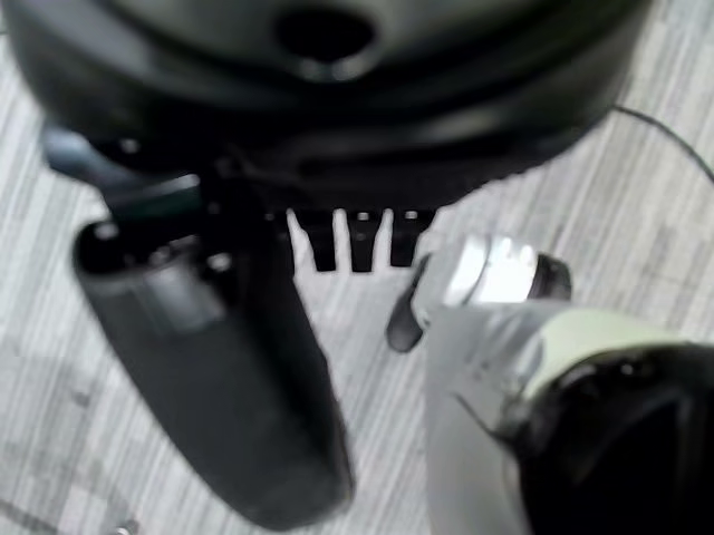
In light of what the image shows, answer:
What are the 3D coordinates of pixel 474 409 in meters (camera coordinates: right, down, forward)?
(0.058, 0.064, 0.164)

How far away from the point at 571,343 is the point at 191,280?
145 millimetres

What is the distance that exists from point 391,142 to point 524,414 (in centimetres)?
12.6

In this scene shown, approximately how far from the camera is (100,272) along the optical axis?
0.208 feet

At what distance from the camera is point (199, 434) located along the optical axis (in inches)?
3.62

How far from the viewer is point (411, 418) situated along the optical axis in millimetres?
632

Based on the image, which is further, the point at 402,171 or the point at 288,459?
the point at 288,459

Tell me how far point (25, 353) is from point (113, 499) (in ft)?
1.118

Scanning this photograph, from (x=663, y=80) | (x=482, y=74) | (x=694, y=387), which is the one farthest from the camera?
(x=663, y=80)

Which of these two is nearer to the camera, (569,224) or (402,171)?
(402,171)

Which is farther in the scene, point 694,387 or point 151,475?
point 151,475

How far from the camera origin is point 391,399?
62.8cm

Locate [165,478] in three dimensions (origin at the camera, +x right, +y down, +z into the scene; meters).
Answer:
(-0.373, 0.391, 0.659)

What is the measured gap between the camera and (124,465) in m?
0.665

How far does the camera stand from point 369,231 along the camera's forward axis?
13.8cm

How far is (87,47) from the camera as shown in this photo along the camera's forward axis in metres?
0.045

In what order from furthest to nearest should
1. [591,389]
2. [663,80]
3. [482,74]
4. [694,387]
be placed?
[663,80] > [591,389] > [694,387] > [482,74]

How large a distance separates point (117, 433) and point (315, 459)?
2.465 feet

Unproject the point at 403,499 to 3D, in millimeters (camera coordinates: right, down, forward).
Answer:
(92, 431, 657)

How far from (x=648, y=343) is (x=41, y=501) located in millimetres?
1058

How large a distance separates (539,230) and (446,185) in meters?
0.597

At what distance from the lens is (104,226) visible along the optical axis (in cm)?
6.7

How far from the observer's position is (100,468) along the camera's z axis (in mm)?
669
